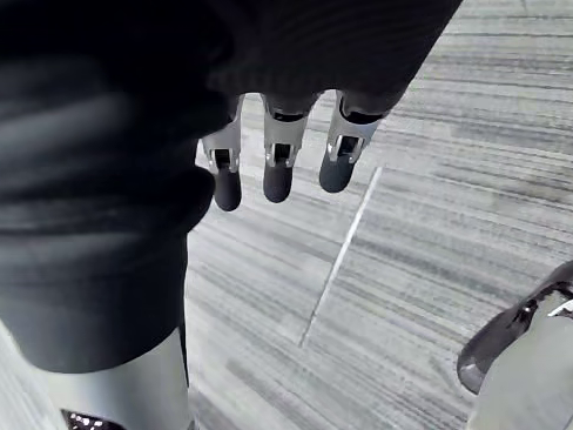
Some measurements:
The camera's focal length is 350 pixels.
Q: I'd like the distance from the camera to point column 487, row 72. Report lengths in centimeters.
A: 51.8 centimeters or so.
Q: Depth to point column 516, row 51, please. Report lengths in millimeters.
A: Around 506 millimeters.
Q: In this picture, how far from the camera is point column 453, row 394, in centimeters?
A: Approximately 45.6 centimeters.
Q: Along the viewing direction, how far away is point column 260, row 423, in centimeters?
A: Looks like 58.9 centimeters.
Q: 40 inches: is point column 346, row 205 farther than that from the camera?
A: No.
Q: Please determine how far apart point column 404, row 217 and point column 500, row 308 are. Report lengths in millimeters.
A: I'd say 166 millimeters.
